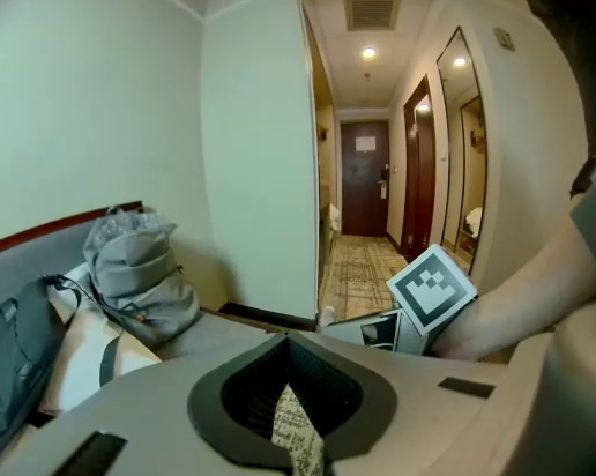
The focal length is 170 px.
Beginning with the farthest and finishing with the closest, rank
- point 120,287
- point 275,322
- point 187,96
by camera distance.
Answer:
point 275,322, point 187,96, point 120,287

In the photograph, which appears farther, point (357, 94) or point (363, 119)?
point (363, 119)

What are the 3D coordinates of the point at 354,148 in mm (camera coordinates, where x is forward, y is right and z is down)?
(2773, 962, -1519)

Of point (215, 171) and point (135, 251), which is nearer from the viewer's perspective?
point (135, 251)

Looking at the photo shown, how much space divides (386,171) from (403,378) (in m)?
3.27

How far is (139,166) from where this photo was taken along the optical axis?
0.54m

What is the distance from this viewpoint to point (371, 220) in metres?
3.02

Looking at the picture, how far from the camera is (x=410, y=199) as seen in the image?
201.9cm

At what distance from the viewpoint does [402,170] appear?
2.19 meters

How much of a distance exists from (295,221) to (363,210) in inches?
96.99

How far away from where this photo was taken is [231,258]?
105.5cm

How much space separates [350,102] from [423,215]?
1962 mm

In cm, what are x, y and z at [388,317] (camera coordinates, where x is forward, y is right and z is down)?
(17.2, 10.1, 8.6)

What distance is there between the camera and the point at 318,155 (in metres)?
0.82

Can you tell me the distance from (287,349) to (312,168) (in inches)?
31.99

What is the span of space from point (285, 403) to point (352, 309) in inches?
32.46

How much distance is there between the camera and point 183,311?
0.45 metres

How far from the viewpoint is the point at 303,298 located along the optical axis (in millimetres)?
1006

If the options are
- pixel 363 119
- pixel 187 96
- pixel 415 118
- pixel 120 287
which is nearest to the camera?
pixel 120 287

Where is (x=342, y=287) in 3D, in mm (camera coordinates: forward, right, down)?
(1550, 411, 446)

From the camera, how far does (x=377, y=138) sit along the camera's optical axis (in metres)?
2.63

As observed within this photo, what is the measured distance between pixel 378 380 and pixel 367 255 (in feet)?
7.73

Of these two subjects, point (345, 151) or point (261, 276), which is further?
point (345, 151)
